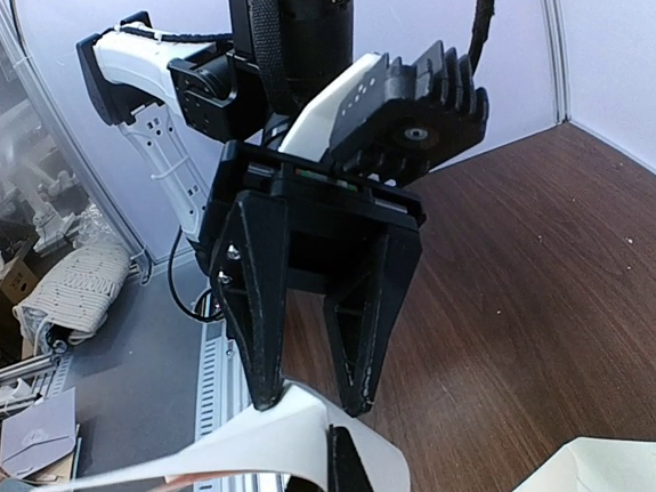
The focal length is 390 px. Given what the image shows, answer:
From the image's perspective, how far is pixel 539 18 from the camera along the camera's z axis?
632 millimetres

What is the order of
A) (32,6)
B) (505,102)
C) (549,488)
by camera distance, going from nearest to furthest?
(549,488)
(32,6)
(505,102)

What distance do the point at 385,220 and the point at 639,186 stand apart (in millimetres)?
610

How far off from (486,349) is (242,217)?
14.63 inches

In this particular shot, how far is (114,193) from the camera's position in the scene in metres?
0.699

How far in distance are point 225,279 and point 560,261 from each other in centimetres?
46.9

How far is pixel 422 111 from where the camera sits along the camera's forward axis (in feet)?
0.336

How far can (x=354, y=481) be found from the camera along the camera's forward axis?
66 mm

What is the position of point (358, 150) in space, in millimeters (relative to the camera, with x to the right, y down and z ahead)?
(11, -34, 133)

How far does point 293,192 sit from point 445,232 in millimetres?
479

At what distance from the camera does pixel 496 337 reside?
0.423 m

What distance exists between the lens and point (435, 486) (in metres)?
0.318

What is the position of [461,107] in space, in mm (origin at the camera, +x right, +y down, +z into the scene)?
(38, -39, 100)

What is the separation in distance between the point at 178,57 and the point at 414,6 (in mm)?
518

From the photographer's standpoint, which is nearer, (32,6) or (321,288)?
(321,288)

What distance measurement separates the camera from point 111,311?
2.394 ft

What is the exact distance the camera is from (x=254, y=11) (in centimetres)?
17.1

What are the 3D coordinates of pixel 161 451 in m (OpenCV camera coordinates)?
(-0.222, 0.277, 0.437)

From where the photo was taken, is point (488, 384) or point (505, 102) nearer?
point (488, 384)

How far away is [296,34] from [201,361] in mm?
494

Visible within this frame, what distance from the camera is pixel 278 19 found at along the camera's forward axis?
167mm

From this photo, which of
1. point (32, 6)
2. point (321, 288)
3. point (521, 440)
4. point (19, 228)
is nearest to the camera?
point (321, 288)

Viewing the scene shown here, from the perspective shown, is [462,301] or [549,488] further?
[462,301]
